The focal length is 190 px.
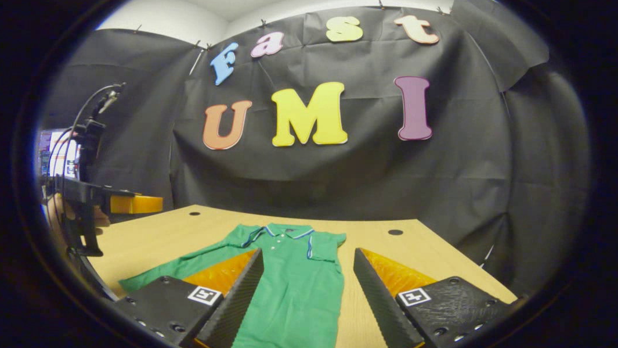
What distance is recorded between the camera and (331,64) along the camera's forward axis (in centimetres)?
71.6

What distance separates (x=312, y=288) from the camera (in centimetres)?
31.1

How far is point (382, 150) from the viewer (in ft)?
2.229

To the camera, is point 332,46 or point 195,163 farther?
point 195,163

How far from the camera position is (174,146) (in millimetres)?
912

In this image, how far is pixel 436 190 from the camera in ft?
2.026

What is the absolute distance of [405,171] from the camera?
26.15 inches

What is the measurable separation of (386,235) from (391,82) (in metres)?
0.674

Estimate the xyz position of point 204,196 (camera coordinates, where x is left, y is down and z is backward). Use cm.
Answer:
(59.6, 14.6, -93.1)

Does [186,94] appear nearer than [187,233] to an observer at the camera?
No

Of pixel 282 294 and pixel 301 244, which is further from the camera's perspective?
pixel 301 244

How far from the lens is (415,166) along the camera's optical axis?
0.645 metres

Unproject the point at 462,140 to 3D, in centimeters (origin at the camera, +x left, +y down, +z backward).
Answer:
(-62.6, -15.0, -54.6)

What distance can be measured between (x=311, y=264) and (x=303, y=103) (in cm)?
70.9

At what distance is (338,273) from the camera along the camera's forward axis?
1.176 feet

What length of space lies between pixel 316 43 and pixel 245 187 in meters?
0.917

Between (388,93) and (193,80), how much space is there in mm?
1259
